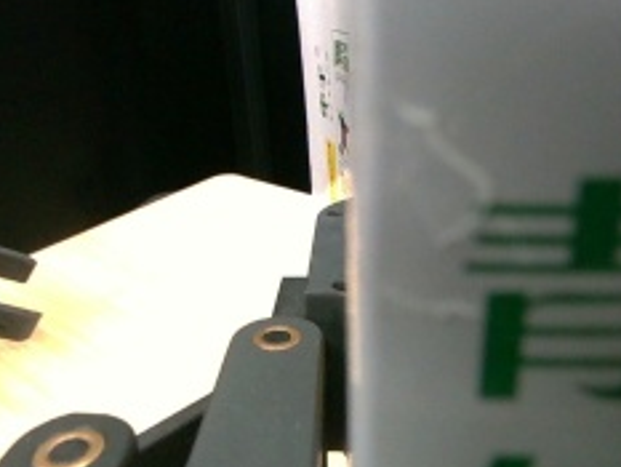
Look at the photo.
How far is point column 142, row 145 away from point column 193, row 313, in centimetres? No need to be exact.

142 cm.

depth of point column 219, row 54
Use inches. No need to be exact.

71 in.

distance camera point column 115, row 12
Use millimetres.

1616 mm.

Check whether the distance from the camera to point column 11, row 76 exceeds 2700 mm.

No.

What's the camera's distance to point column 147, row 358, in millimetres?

486 mm.

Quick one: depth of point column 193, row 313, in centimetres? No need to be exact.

54 cm.

